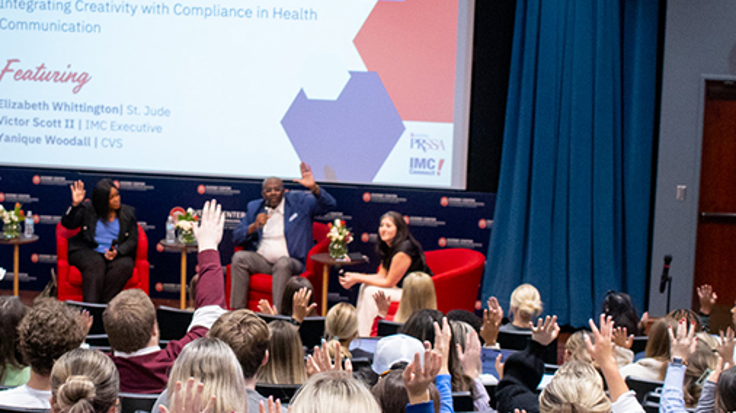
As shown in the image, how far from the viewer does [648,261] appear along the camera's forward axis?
11349 millimetres

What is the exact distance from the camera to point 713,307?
11.5 m

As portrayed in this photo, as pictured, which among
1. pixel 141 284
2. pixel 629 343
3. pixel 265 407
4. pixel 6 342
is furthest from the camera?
pixel 141 284

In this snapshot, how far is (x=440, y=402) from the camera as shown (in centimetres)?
506

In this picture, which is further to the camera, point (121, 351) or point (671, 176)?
point (671, 176)

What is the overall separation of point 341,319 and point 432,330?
0.74 metres

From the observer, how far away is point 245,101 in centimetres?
1155

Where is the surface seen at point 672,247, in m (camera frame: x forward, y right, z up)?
(11.29, 2.21, -0.31)

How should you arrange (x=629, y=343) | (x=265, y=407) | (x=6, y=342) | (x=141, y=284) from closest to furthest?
(x=265, y=407) → (x=6, y=342) → (x=629, y=343) → (x=141, y=284)

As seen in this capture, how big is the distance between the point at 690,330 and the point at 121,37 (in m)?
6.38

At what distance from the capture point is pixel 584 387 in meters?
4.54

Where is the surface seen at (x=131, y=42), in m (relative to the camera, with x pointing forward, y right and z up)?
(11.54, -1.83, 1.27)

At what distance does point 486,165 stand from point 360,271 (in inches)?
54.1

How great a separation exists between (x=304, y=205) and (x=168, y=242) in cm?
104

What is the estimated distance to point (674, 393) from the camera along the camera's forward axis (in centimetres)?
602

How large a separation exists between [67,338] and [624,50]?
7.45 m

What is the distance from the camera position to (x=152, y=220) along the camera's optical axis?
37.6 ft

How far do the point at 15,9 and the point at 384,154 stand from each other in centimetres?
311

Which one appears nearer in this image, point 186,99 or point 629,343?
point 629,343

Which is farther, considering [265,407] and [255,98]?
[255,98]

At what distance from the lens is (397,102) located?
1149 centimetres

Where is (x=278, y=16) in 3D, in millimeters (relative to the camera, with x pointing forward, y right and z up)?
(11490, -686, 1446)

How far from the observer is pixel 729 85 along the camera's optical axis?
11.3 m
